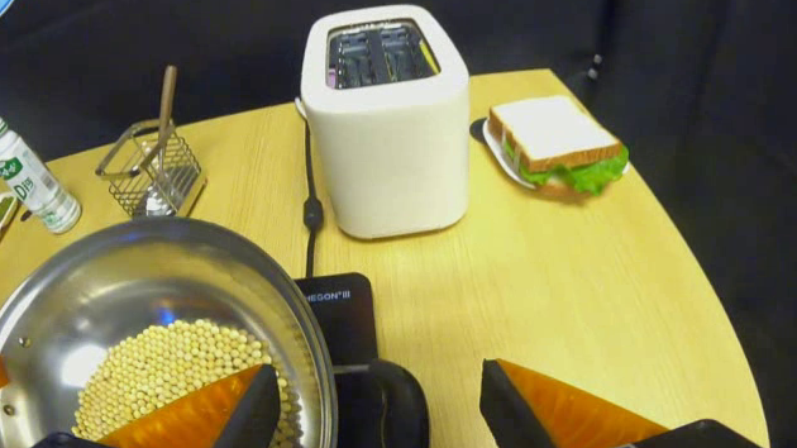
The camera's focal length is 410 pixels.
Out of the plate at pixel x=500, y=156 and the cooktop at pixel x=345, y=313, which one is the farther away? Answer: It's the plate.
Find the distance between the white toaster at pixel x=386, y=123 and the cooktop at pixel x=345, y=313. Roughly is fine. Answer: Somewhere around 0.15m.
Could you tell me the width of the white toaster at pixel x=386, y=123? Roughly is fine. Answer: Looks like 0.11m.
How far is the pot at pixel x=118, y=287 from where the picture was taken? Roughly is fine. Answer: Around 0.25m.
How far apart, point to point, are the pot at pixel x=118, y=287 and the plate at pixel x=500, y=156? Roughly is fine. Answer: My estimate is 0.38m.
